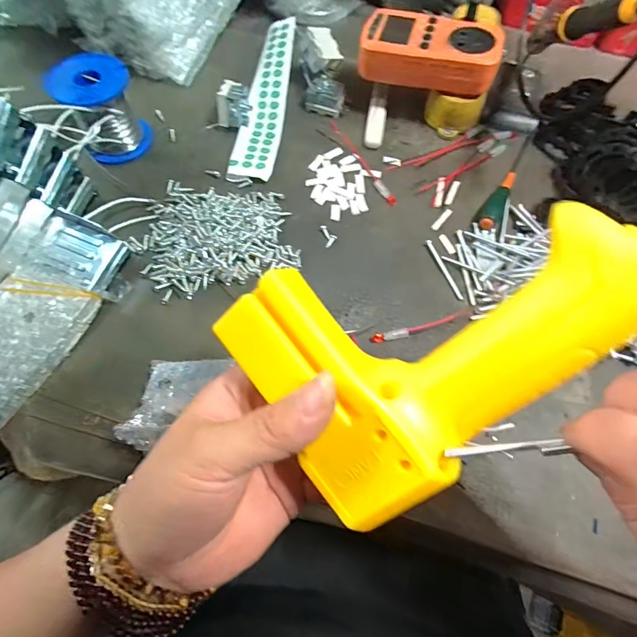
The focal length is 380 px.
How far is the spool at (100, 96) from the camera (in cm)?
34.4
